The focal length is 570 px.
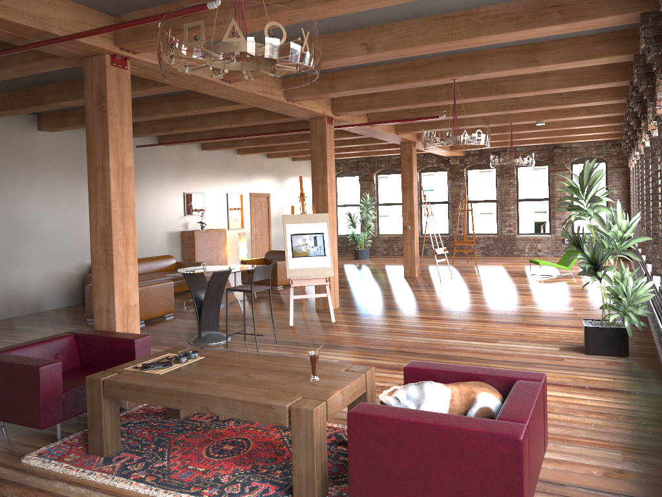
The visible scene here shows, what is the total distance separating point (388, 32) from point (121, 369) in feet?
12.4

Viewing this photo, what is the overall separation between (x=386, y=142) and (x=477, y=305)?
5284 mm

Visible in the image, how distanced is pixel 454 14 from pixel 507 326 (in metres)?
4.24

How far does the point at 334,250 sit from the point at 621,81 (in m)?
4.72

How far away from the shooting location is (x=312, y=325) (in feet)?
26.5

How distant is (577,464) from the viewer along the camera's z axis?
3564 millimetres

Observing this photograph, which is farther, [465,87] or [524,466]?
[465,87]

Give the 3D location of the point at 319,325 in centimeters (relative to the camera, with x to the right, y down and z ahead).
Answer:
(-17, 145, 806)

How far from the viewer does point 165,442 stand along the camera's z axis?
4059 millimetres

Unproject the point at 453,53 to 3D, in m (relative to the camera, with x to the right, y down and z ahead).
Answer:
(1.42, -1.95, 6.64)

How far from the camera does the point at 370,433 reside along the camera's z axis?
287cm

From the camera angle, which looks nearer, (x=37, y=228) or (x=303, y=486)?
(x=303, y=486)

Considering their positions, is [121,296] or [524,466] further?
[121,296]

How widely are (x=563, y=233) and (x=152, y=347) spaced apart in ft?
16.4

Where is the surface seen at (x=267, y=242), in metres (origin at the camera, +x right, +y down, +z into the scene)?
(-1.81, 0.59, 16.48)

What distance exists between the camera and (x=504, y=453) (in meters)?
2.58

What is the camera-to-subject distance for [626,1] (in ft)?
15.1

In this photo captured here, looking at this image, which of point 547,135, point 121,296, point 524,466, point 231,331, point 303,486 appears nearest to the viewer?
point 524,466

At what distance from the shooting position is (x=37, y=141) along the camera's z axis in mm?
9888

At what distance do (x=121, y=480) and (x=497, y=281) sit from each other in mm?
9716

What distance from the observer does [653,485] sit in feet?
10.8

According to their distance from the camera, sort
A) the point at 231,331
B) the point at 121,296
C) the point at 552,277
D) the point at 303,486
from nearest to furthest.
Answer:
the point at 303,486, the point at 121,296, the point at 231,331, the point at 552,277

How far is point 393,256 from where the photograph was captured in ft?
60.4
